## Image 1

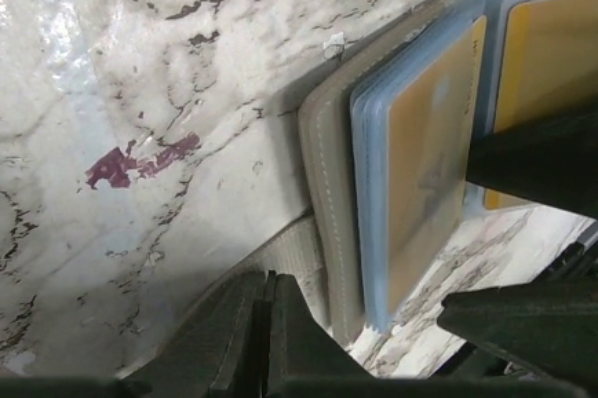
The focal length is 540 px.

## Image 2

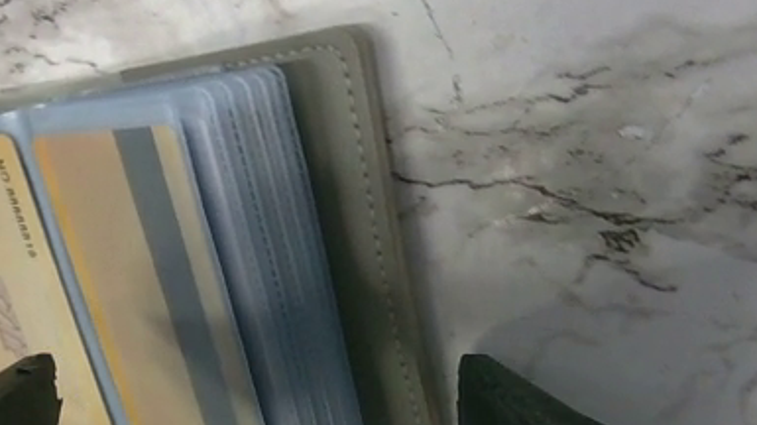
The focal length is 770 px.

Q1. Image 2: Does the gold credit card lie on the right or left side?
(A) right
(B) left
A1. B

